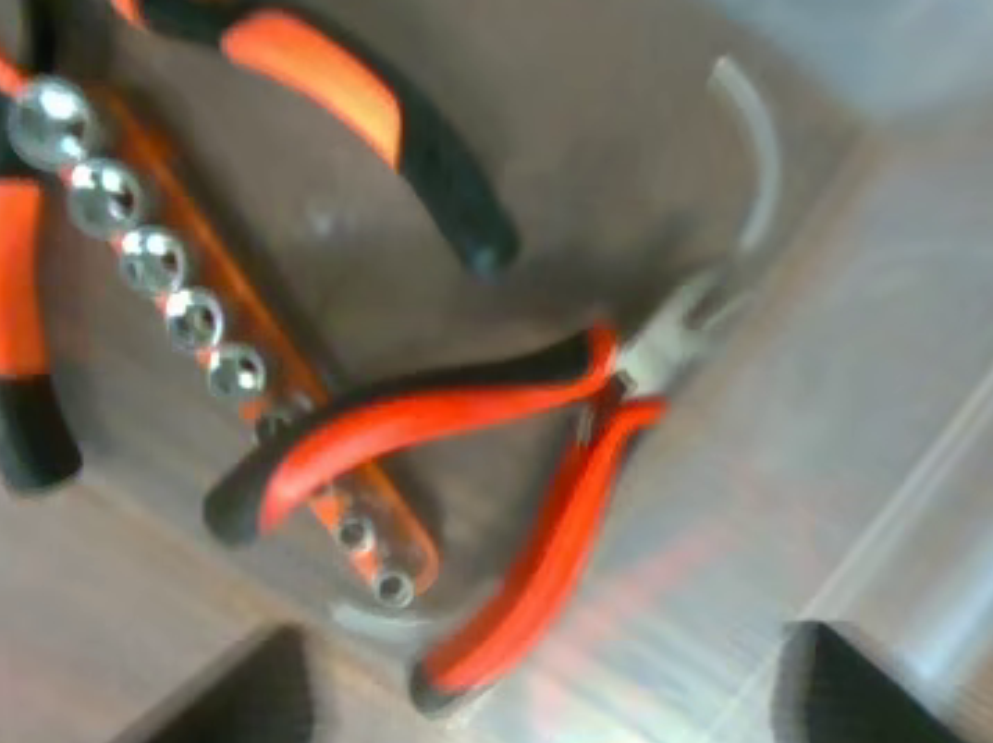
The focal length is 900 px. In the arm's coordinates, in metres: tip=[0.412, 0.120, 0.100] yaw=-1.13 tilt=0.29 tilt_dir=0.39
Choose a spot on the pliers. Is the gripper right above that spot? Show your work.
Pliers: at (589, 372)
Where the gripper would land: (535, 431)
Offset right in the picture ≈ 0.010 m
Offset up in the picture ≈ 0.017 m
Picture right, in the arm's axes = (cos(yaw), sin(yaw)) = (cos(-1.13), sin(-1.13)) = (0.427, -0.904)
Picture up, in the arm's axes = (-sin(yaw), cos(yaw)) = (0.904, 0.427)
Move = offset right × picture right + offset up × picture up = 0.010 × (0.427, -0.904) + 0.017 × (0.904, 0.427) = (0.020, -0.002) m
Goal = tip + move = (0.412, 0.120) + (0.020, -0.002) = (0.432, 0.118) m
Distance to move = √(0.020² + (-0.002)²) = 0.02010 m
Lined up (within 0.02 m)? 0.02010 ≥ 0.02, so no
